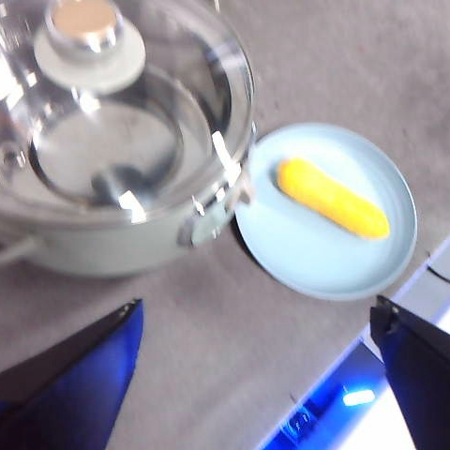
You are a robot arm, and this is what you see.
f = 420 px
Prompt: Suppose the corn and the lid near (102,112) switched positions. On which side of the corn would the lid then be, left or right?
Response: right

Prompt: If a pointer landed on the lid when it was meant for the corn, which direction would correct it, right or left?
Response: right

